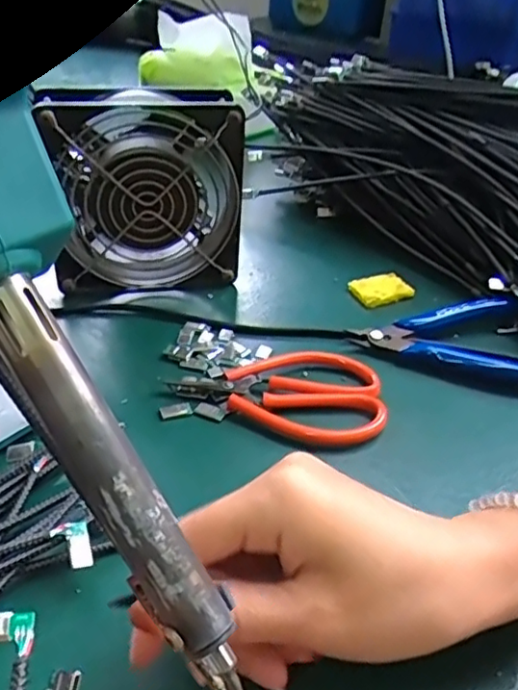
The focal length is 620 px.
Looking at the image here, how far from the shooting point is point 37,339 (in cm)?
13.0

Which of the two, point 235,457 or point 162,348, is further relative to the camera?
point 162,348

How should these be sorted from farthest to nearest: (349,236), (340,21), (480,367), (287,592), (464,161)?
(340,21), (349,236), (464,161), (480,367), (287,592)

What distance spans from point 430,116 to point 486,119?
0.132 ft

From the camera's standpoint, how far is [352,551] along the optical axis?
0.189m

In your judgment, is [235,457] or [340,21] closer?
[235,457]

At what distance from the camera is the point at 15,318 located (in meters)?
0.130

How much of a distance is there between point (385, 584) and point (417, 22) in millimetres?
1060

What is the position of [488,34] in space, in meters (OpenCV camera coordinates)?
(0.383, -0.518, 1.050)

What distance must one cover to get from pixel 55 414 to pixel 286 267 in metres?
0.386

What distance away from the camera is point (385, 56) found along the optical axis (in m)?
1.248

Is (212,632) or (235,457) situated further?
(235,457)

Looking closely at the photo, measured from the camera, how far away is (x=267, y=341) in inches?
15.17

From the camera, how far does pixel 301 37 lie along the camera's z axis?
1.276 meters

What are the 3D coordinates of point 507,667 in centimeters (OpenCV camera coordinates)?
(9.0, 11.7, 22.1)

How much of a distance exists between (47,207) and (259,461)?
0.203 m

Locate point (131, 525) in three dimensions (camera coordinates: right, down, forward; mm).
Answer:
(-26, 36, 125)

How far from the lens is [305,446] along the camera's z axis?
31.3 centimetres

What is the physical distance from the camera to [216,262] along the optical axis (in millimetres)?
423

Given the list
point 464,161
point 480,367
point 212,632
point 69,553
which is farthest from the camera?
point 464,161

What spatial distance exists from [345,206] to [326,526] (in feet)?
1.223

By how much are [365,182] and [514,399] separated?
0.764 feet

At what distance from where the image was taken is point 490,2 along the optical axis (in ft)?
3.333
